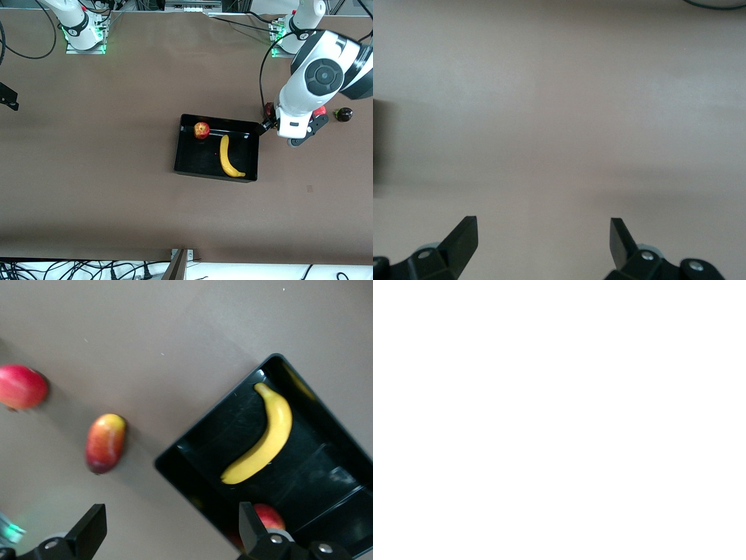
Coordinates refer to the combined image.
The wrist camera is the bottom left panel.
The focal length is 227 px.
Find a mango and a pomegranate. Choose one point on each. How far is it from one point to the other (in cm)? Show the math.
Mango: pixel (106, 443), depth: about 40.8 cm
Pomegranate: pixel (22, 386), depth: about 38.9 cm
Gap in the image plane: about 17.1 cm
Depth gap = 40.8 - 38.9 = 1.9 cm
Straight-line distance = sqrt(gap in the image plane^2 + depth gap^2) = sqrt(17.1^2 + 1.9^2) = 17.2 cm
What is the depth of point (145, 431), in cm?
44.1
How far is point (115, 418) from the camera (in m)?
0.413
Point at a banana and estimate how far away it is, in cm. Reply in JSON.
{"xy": [263, 436], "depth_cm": 40.6}
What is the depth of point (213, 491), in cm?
44.5
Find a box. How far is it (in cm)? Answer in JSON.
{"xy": [326, 473], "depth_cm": 41.8}
